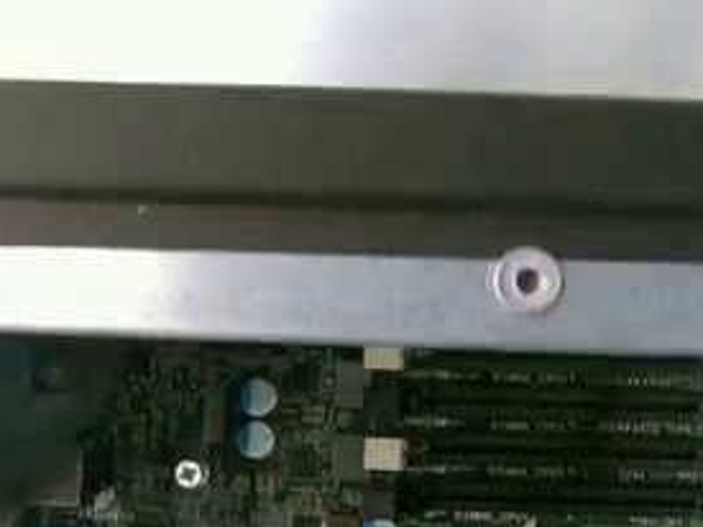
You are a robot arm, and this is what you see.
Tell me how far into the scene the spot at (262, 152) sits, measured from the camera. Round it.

Roughly 0.07 meters.

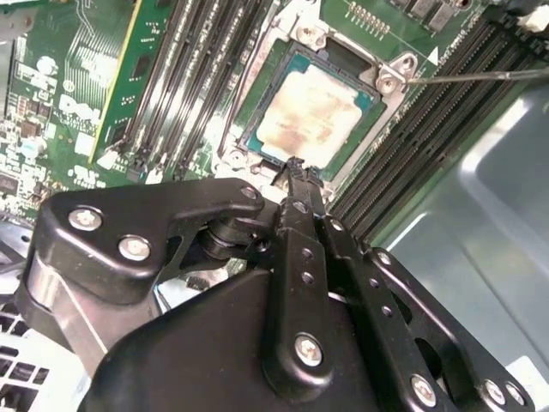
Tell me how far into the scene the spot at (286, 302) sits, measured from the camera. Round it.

Roughly 0.07 meters.

